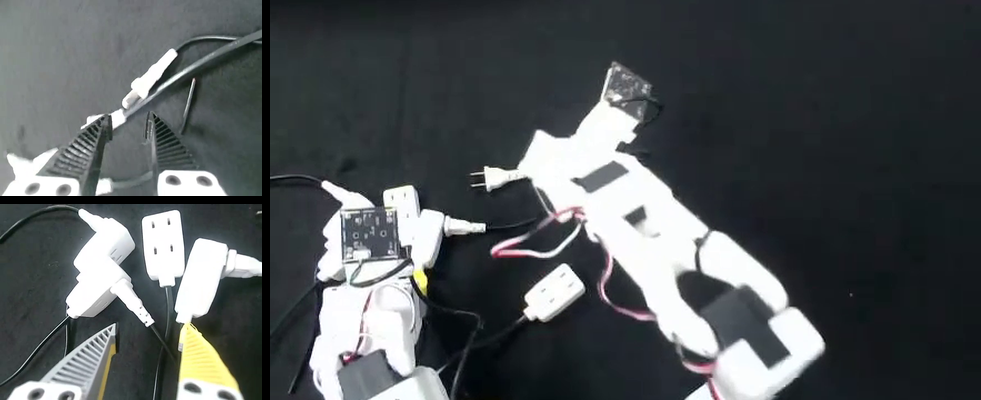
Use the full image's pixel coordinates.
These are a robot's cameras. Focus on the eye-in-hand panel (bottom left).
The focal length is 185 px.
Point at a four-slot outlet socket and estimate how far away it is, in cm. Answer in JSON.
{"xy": [163, 242], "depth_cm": 14.0}
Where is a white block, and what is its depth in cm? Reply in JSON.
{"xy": [202, 282], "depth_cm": 11.7}
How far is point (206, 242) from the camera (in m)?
0.12
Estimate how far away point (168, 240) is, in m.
0.14
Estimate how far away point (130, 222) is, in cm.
17.3
